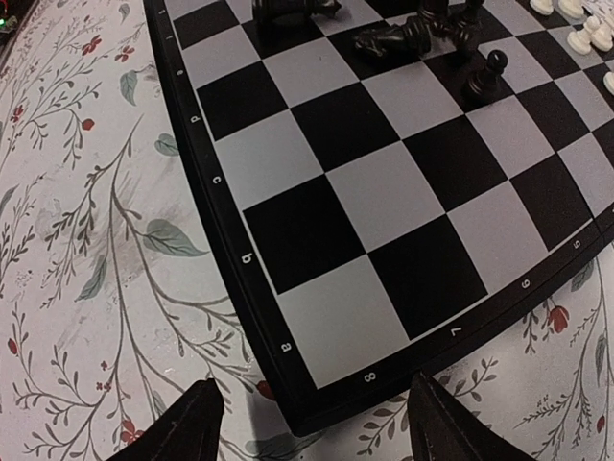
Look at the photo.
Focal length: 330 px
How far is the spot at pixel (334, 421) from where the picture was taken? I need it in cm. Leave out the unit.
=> 10.0
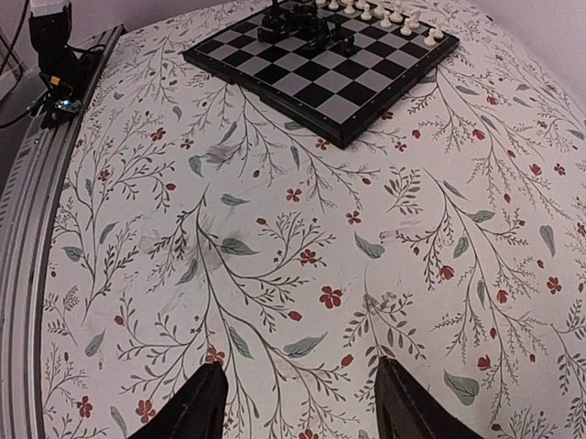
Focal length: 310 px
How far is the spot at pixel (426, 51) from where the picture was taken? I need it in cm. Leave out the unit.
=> 33.7
